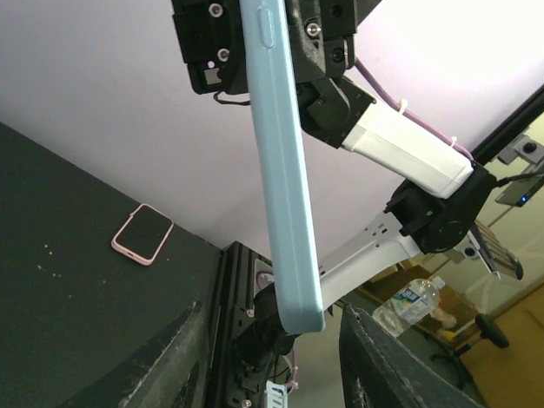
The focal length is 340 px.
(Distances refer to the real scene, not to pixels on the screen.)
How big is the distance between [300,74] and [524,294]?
3.727 meters

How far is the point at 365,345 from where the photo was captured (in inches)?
2.75

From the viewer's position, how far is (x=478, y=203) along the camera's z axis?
41.1 cm

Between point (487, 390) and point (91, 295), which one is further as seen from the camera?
point (487, 390)

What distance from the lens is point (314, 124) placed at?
0.303 m

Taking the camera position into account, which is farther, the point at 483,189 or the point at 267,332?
the point at 267,332

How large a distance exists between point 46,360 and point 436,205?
1.614ft

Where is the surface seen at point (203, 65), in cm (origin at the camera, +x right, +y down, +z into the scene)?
(-4.1, -8.3, 20.4)

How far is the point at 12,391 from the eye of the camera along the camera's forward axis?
340 mm

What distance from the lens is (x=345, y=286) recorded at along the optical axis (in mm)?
484

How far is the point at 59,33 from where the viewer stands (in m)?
0.613

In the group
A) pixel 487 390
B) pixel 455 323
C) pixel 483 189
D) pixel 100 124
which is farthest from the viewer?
pixel 455 323

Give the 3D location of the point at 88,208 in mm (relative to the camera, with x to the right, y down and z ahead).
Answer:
(-321, 9, 594)

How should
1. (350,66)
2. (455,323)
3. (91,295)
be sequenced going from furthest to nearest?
(455,323), (91,295), (350,66)

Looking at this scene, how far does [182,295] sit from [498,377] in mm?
3216

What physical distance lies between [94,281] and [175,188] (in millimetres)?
310

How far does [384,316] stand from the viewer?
96.4 centimetres

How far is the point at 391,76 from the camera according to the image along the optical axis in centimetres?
66.3

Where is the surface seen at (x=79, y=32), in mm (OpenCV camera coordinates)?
(-348, -310, 614)

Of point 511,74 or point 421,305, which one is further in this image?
point 421,305

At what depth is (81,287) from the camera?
1.554ft

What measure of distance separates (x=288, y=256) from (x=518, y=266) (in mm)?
1068

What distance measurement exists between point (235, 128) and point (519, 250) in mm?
3062
